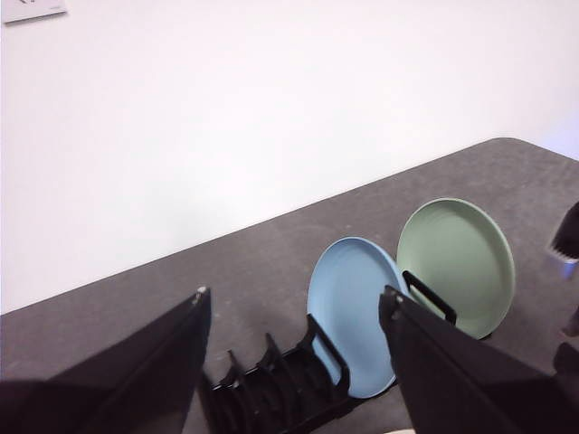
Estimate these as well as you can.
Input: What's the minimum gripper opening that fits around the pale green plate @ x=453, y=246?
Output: around 18.2cm
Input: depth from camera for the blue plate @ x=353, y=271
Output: around 57.2cm
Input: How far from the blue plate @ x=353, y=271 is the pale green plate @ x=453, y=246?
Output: around 15.3cm
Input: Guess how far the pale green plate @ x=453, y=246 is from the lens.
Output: around 59.5cm
